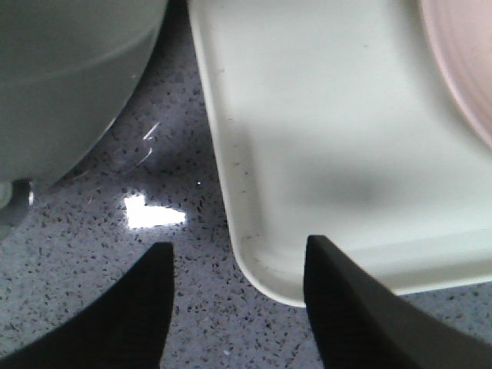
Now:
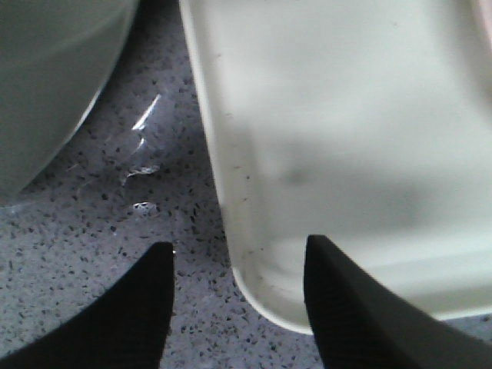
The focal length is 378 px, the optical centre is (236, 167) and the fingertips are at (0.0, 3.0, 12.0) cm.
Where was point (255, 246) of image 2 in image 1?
[252, 232]
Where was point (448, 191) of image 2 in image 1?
[413, 184]
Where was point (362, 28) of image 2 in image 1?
[340, 49]
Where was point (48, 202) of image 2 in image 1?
[75, 195]
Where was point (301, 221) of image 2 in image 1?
[291, 210]
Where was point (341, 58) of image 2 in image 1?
[324, 72]
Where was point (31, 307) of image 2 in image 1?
[56, 290]
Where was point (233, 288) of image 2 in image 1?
[233, 271]
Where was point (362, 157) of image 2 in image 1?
[342, 155]
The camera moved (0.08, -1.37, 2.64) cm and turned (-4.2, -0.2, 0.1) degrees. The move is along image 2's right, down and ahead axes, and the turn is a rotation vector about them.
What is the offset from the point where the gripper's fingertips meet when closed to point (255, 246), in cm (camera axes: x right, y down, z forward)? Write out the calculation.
Same point in image 1: (252, 232)
Lens distortion: small
Without the rotation = (252, 232) rotated by (4.2, 0.2, -0.1) degrees = (253, 204)
Shift in y = 204 − 246 = -42 px
Pixels from centre = 204 − 167 = 37 px
Depth = (focal length × move down − pixels from centre × move ahead) ÷ shift = (378 × (-1.37) − 37 × 2.64) ÷ (-42) = (-517.86 − 97.68) ÷ (-42) = -615.54 ÷ (-42) = 14.7 cm
Right of the camera = (x − centre x) × depth ÷ focal length = (255 − 236) × 14.7 ÷ 378 = 0.7 cm
Down from the camera = (y − centre y) × depth ÷ focal length = (246 − 167) × 14.7 ÷ 378 = 3.1 cm
From the fingertips = (right, down, depth) − fingertips = (0.7, 3.1, 14.7) − (0.0, 3.0, 12.0) = (0.7, 0.1, 2.7) cm
Would closing now pinch that exact spot? no
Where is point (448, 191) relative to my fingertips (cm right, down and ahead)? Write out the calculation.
Same point in image 1: (413, 184)
Lens distortion: small
Without the rotation = (413, 184) rotated by (4.2, 0.2, -0.1) degrees = (415, 156)
Shift in y = 156 − 191 = -35 px
Pixels from centre = 156 − 167 = -11 px
Depth = (focal length × move down − pixels from centre × move ahead) ÷ shift = (378 × (-1.37) − (-11) × 2.64) ÷ (-35) = (-517.86 − (-29.04)) ÷ (-35) = -488.82 ÷ (-35) = 14.0 cm
Right of the camera = (x − centre x) × depth ÷ focal length = (448 − 236) × 14.0 ÷ 378 = 7.9 cm
Down from the camera = (y − centre y) × depth ÷ focal length = (191 − 167) × 14.0 ÷ 378 = 0.9 cm
From the fingertips = (right, down, depth) − fingertips = (7.9, 0.9, 14.0) − (0.0, 3.0, 12.0) = (7.9, -2.1, 2.0) cm
Would closing now pinch that exact spot? no
